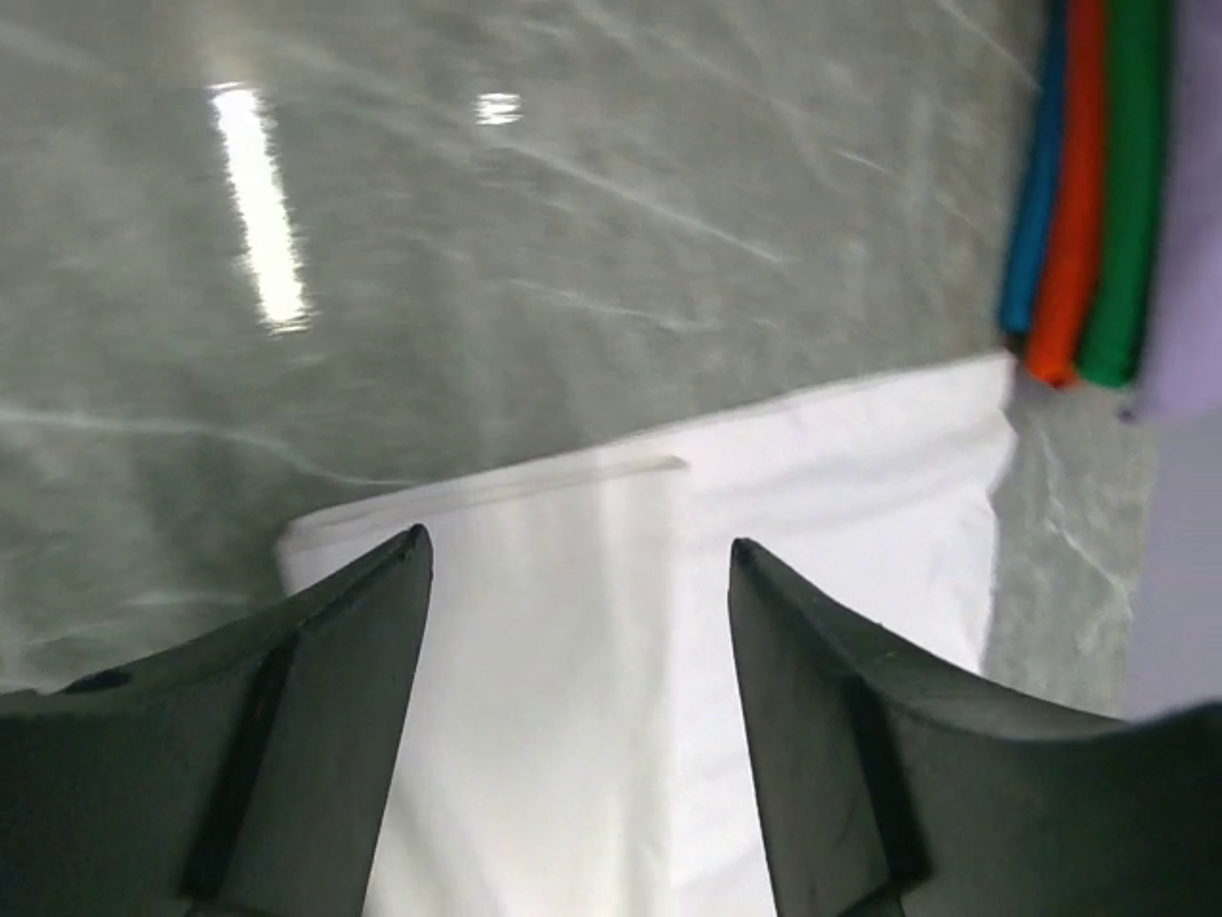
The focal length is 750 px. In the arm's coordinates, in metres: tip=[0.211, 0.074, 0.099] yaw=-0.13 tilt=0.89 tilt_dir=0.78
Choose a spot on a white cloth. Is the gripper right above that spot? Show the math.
White cloth: pixel (575, 772)
Spot straight below the gripper: (406, 467)
Gap right in the picture ~ 0.060 m
Gap up in the picture ~ -0.126 m
Picture right, in the arm's axes = (cos(yaw), sin(yaw)) = (cos(-0.13), sin(-0.13)) = (0.992, -0.130)
Picture up, in the arm's axes = (-sin(yaw), cos(yaw)) = (0.130, 0.992)
Move = gap right * picture right + gap up * picture up = 0.060 * (0.992, -0.130) + (-0.126) * (0.130, 0.992) = (0.043, -0.133) m
New position = tip + move = (0.211, 0.074) + (0.043, -0.133) = (0.254, -0.059) m
Distance to move = sqrt(0.043**2 + (-0.133)**2) = 0.140 m
Lined up (within 0.02 m)? 0.140 >= 0.02, so no
